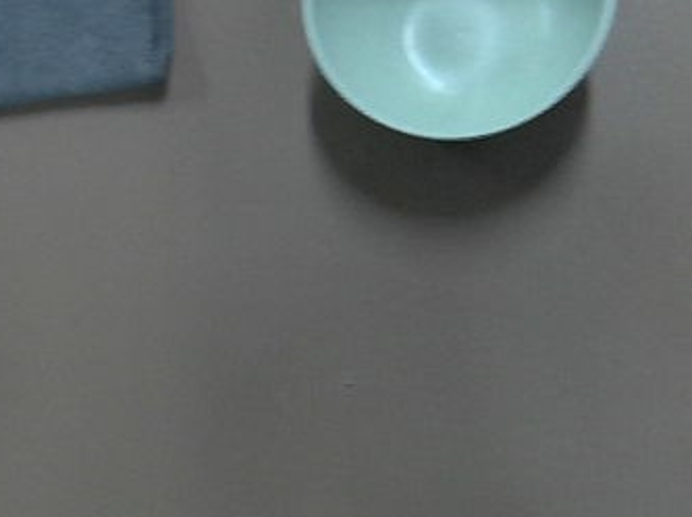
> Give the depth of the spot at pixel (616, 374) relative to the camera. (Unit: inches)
Somewhere near 17.7in.
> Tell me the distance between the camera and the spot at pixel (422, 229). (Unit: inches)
Roughly 18.6in from the viewpoint.
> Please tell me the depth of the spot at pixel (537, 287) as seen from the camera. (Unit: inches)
18.2in, roughly.
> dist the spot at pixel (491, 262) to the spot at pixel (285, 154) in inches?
~4.6in
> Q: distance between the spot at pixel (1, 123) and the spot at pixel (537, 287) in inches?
The distance is about 11.8in.
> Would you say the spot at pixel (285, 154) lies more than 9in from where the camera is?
Yes.
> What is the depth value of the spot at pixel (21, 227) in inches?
Roughly 20.0in.
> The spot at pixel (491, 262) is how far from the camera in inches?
Approximately 18.4in.
